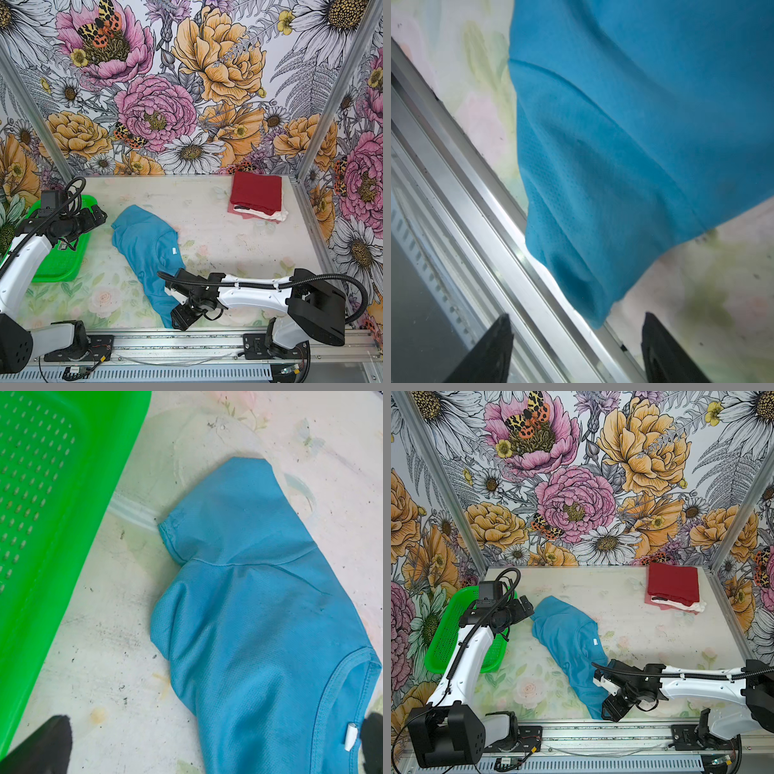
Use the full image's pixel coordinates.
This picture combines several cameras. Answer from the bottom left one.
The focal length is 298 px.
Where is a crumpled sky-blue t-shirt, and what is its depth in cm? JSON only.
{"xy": [253, 630], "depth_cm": 27.9}
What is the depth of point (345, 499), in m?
0.387
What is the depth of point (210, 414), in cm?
32.1
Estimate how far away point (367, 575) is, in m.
0.389
